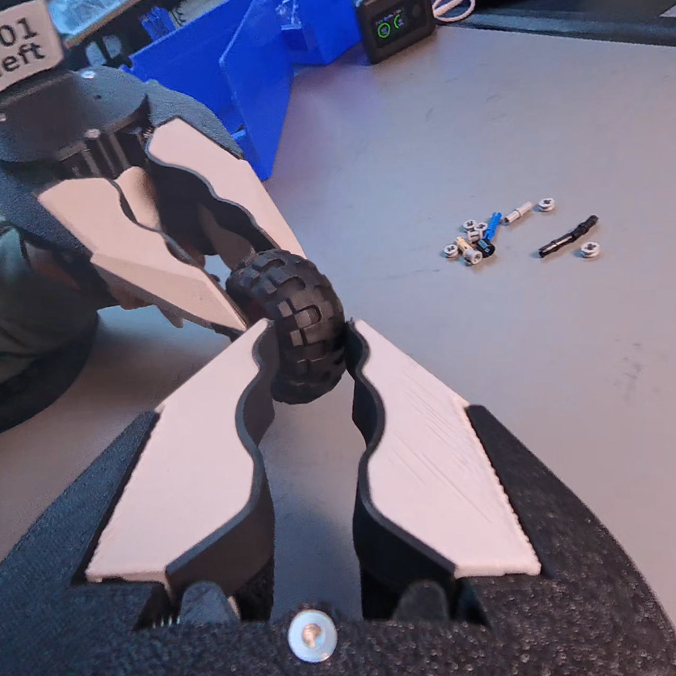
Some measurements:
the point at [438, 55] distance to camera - 448 mm
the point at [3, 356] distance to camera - 313 mm
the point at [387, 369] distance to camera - 108 mm
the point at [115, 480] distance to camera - 73 mm
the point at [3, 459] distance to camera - 297 mm
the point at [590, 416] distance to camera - 168 mm
